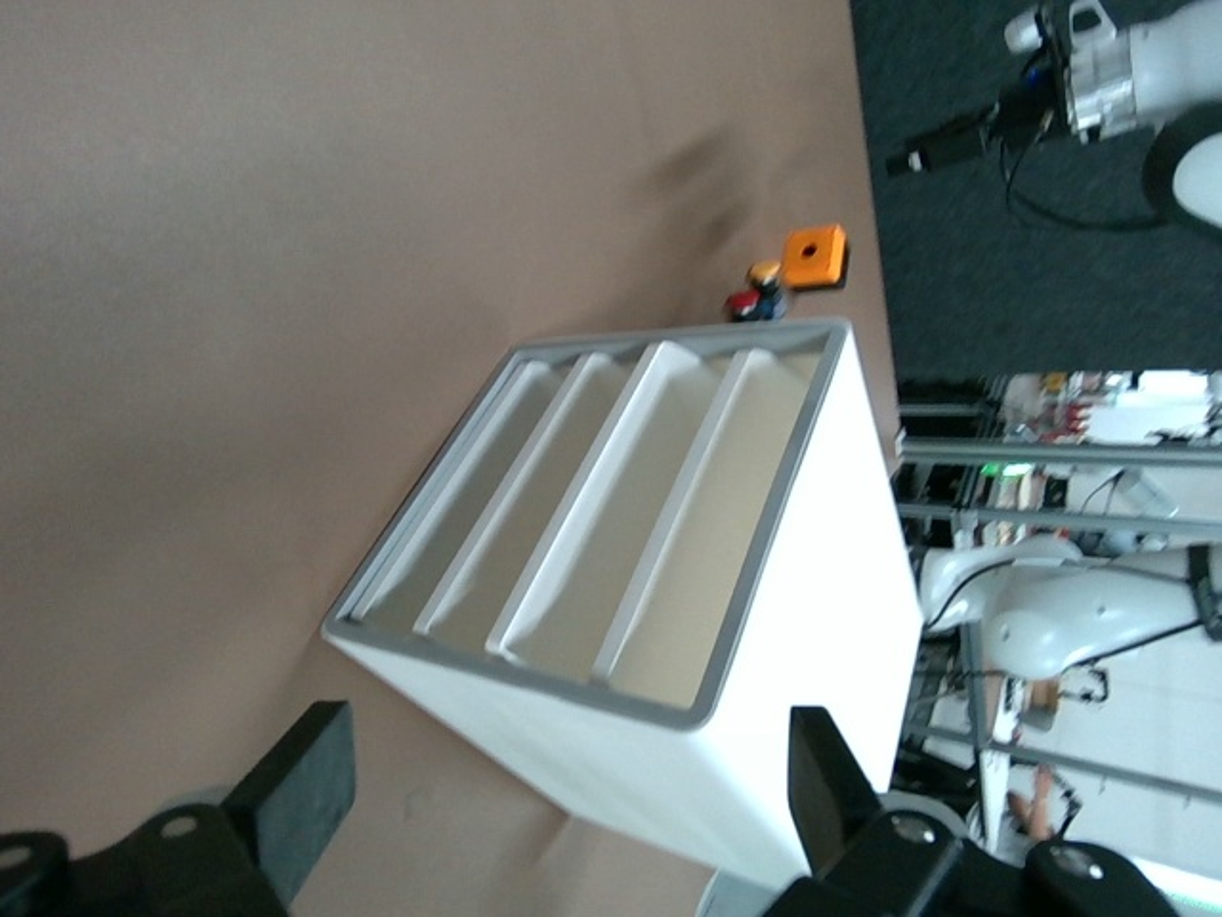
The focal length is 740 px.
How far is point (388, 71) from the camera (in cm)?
51.9
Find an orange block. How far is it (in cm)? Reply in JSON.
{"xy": [816, 253], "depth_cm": 107.7}
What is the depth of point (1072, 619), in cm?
87.1
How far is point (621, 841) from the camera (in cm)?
78.8
